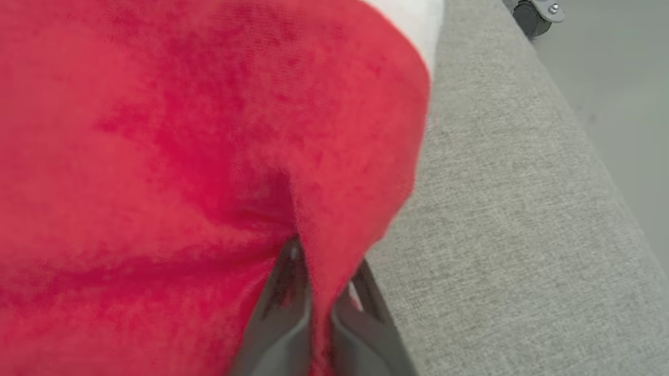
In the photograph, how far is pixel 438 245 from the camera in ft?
0.56

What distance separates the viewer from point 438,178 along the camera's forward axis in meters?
0.19

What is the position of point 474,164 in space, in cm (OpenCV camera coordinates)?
(5.7, -0.9, 19.6)

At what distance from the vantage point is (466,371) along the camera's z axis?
0.15m

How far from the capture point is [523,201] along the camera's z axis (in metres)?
0.19

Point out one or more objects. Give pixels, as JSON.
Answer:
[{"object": "small wheel", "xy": [530, 14]}]

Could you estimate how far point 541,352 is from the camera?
0.16 metres

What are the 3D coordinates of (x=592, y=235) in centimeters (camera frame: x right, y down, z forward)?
(10.5, 2.0, 19.5)

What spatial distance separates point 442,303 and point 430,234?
0.086 feet

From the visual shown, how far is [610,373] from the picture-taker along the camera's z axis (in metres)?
0.17

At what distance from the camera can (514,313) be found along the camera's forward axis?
0.17 m

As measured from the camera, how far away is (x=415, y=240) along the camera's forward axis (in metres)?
0.17
